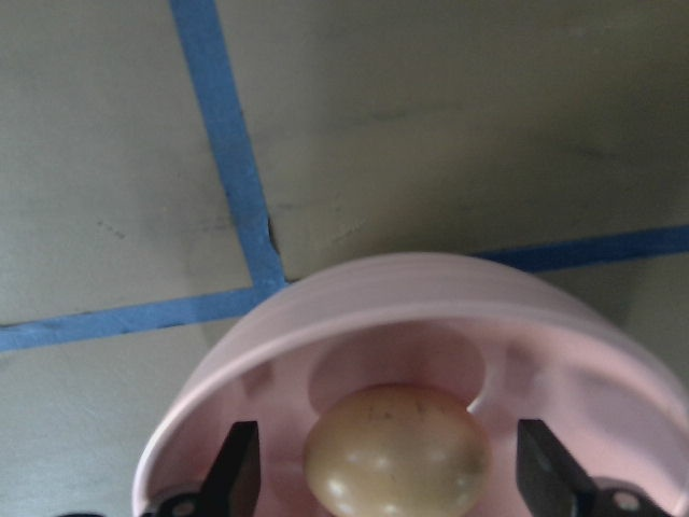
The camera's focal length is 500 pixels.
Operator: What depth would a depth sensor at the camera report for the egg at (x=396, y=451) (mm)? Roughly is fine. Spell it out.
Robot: One hundred thirty-five millimetres.
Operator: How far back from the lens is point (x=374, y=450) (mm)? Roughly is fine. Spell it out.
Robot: One hundred thirty-six millimetres.
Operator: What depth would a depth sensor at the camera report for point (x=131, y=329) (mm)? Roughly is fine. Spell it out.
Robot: One hundred fifty-five millimetres.
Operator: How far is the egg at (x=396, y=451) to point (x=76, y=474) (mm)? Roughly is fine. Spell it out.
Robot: One hundred thirty-five millimetres.
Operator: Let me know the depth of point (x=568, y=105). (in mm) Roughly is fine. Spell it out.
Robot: One hundred twenty-six millimetres.
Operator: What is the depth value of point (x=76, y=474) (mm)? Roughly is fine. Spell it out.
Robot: One hundred ninety-two millimetres.
